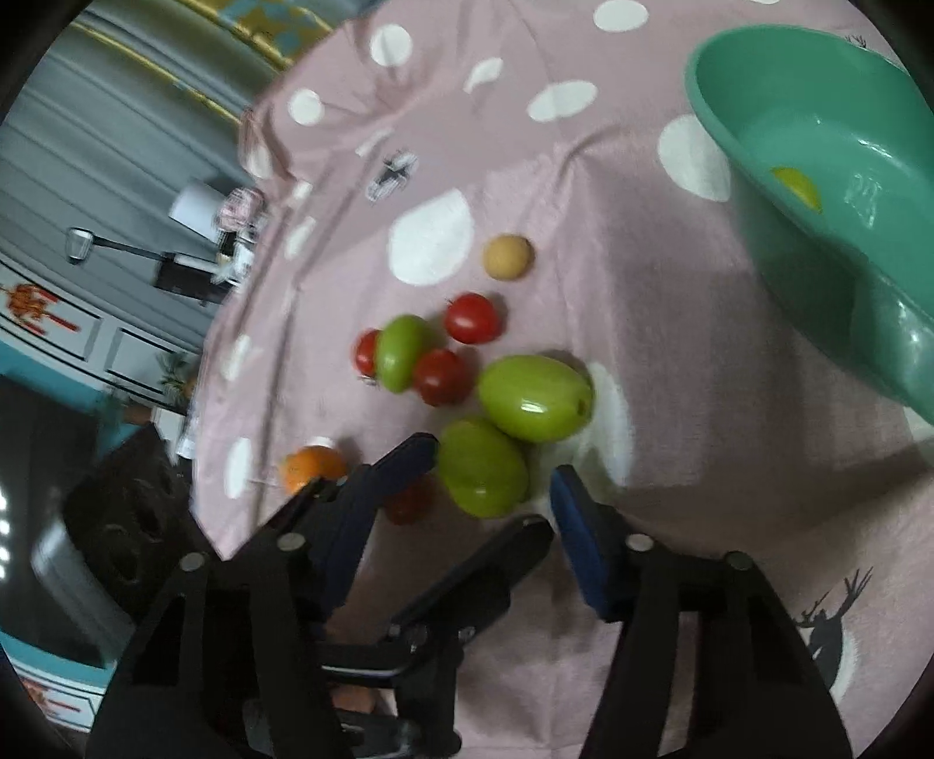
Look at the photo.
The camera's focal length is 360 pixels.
Does the red tomato at (x=471, y=320) fit in 2in of space side to side?
A) No
B) Yes
B) Yes
What depth does the camera see the green fruit at (x=536, y=399) at?
A) 11in
B) 5in
B) 5in
The red fruit at (x=365, y=354) or the red tomato at (x=471, y=320), which one's closer?
A) the red tomato
B) the red fruit
A) the red tomato
